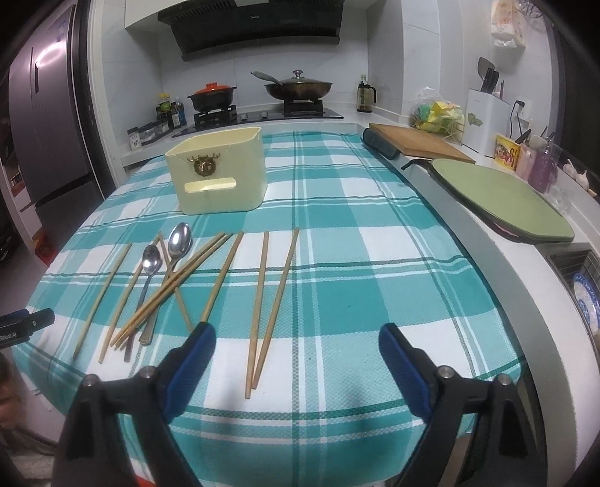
(1) Depth of the cream holder at 221,175 from the viewer?
(a) 34 centimetres (b) 20 centimetres
Solution: a
(2) Which lies at a shorter distance from the camera: point 141,172 or point 383,184?
(a) point 141,172 (b) point 383,184
Solution: b
(3) Distance, the cream holder at 221,175 to point 125,164?
(a) 126 centimetres (b) 83 centimetres
Solution: b
(4) Checking: how far is point 125,164 from my camera right now?
(a) 76 centimetres (b) 21 centimetres (c) 11 centimetres (d) 40 centimetres
Solution: a
(5) Estimate depth: point 167,255.
(a) 22 centimetres (b) 31 centimetres
Solution: b
